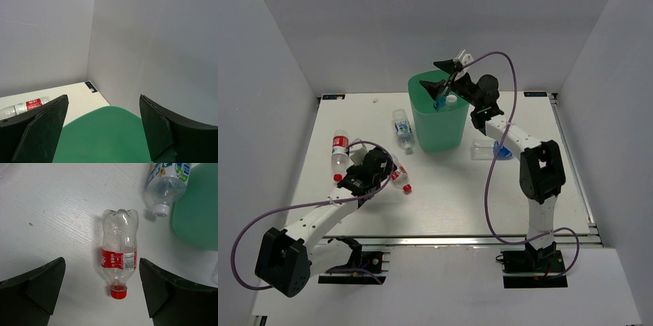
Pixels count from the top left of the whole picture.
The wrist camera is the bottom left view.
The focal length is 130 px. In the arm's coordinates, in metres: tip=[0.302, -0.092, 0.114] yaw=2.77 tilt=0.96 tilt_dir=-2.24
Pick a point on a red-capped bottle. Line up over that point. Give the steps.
Red-capped bottle: at (120, 248)
Where the gripper would land: (81, 255)
Error right in the image ≈ 0.049 m
Error up in the image ≈ 0.014 m
Image right, in the arm's axes = (cos(yaw), sin(yaw)) = (cos(2.77), sin(2.77)) = (-0.932, 0.363)
Image up, in the arm's axes = (-sin(yaw), cos(yaw)) = (-0.363, -0.932)
Move = error right · image right + error up · image up = 0.049 · (-0.932, 0.363) + 0.014 · (-0.363, -0.932) = (-0.051, 0.005) m
Target = tip + move = (0.302, -0.092) + (-0.051, 0.005) = (0.251, -0.087) m
Length of the move = √((-0.051)² + 0.005²) = 0.051 m
Lined up to begin with (within 0.02 m)? 0.051 ≥ 0.02, so no
